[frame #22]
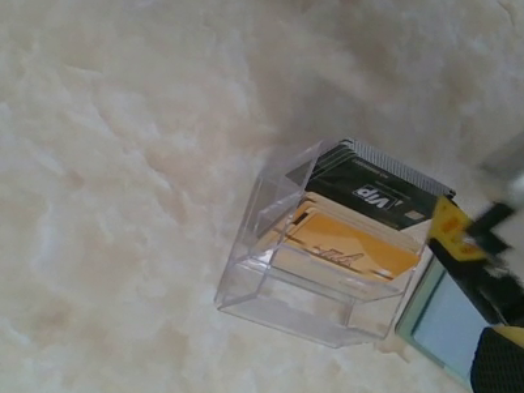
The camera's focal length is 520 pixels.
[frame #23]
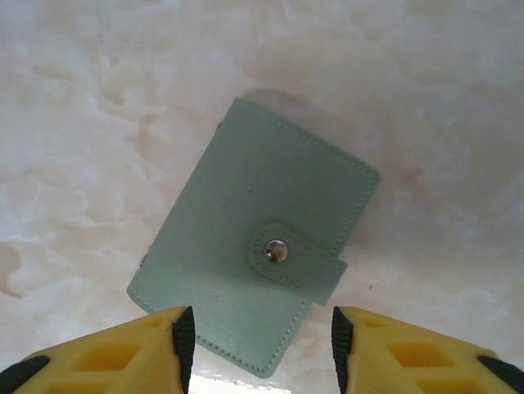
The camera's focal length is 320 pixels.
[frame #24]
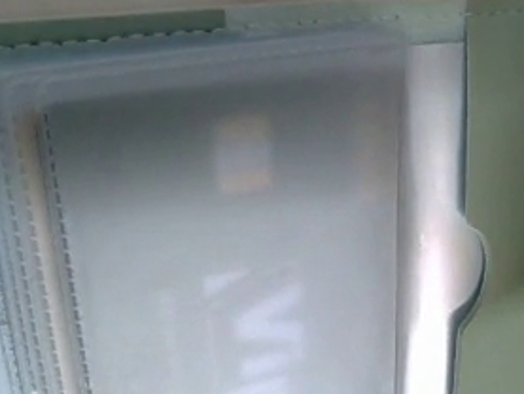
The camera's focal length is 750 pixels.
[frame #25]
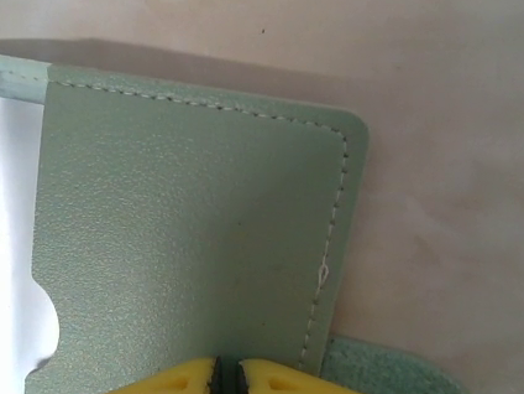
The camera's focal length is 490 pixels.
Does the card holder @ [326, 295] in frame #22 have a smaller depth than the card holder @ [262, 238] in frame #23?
No.
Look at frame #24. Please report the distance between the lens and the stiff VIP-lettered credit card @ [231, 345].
About 116 millimeters.
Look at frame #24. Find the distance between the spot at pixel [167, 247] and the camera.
About 109 millimeters.
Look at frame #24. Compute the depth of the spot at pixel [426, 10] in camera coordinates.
About 129 millimeters.
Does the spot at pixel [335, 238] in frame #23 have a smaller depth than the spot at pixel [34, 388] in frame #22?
Yes.
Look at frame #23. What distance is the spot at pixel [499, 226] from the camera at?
About 157 millimeters.
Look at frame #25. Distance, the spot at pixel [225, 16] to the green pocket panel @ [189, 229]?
About 38 millimeters.
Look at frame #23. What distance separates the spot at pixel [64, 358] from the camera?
About 64 millimeters.
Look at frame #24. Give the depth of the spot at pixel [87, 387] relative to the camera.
About 111 millimeters.
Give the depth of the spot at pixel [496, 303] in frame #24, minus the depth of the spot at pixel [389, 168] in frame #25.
65 millimeters.
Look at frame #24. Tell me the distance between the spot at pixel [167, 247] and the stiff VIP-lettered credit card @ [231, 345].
About 20 millimeters.
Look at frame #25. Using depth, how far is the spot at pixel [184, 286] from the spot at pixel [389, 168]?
About 42 millimeters.
